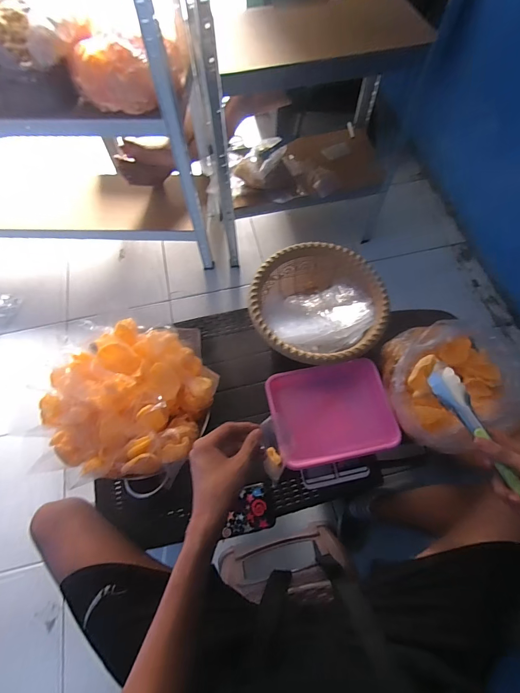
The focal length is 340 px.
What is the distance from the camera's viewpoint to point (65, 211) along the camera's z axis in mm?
2019

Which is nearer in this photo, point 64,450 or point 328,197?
point 64,450

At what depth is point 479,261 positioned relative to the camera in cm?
146.2

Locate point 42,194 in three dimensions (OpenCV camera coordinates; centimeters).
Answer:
(-120.2, -84.2, 187.6)

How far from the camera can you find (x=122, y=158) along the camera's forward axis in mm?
1179

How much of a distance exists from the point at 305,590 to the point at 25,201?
2.17 meters

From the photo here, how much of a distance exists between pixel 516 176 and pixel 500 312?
0.53m

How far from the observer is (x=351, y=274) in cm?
74.5

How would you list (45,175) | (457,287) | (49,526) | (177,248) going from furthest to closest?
(45,175)
(177,248)
(457,287)
(49,526)

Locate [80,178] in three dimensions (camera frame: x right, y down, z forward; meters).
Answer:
(-1.065, -0.997, 2.016)

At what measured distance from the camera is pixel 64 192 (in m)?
1.98

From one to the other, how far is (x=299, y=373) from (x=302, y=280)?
0.25m

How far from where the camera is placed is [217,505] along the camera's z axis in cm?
38.7

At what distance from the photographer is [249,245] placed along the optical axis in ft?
5.00

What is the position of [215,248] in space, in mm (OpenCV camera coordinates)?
(-193, -429, 1483)

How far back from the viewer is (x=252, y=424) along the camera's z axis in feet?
1.61

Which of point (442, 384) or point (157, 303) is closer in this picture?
point (442, 384)

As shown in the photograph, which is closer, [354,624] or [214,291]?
[354,624]

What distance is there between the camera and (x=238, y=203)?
118.2cm

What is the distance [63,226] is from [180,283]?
113.4 cm

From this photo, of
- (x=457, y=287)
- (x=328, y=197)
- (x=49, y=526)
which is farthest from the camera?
(x=457, y=287)

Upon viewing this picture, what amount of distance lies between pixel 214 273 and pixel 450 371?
1.11 m

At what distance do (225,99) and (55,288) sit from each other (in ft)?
3.36
